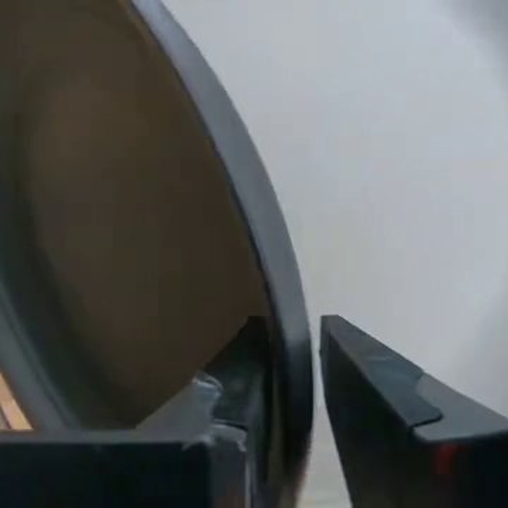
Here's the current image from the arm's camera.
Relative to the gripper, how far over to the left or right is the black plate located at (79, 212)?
Estimate: 7.0 cm left.
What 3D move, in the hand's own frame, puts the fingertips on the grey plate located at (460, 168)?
6.0 cm right, 3.1 cm up and 5.8 cm forward to get there.
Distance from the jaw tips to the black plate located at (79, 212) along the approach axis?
Something like 5.7 cm.
